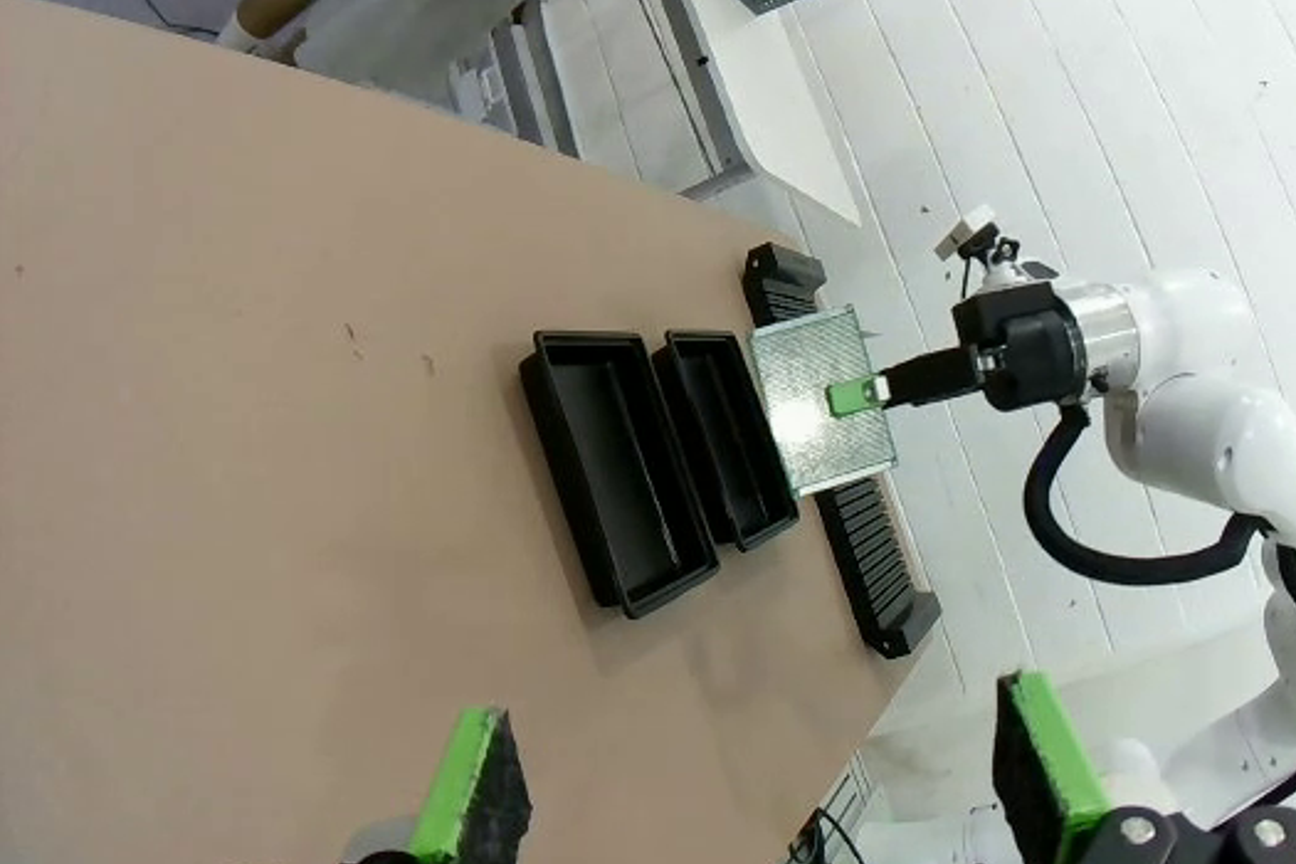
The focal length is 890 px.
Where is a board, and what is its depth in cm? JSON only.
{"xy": [815, 388], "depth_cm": 60.4}
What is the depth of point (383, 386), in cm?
44.4
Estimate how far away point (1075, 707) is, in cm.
203.6
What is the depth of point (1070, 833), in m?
0.101
